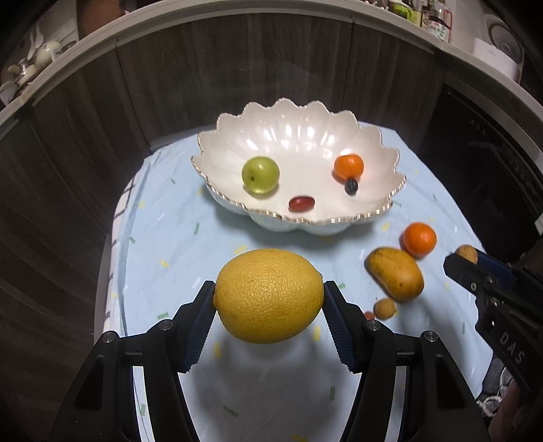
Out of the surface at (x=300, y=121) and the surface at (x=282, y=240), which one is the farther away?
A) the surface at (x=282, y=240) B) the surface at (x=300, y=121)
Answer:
B
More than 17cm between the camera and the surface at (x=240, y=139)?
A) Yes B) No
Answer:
A
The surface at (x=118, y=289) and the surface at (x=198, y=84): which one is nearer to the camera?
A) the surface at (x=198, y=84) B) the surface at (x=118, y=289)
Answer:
B
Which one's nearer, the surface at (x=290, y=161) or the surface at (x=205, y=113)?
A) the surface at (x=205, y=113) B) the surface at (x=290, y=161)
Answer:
B
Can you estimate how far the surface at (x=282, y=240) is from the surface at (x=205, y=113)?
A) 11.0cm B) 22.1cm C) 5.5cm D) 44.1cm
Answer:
D
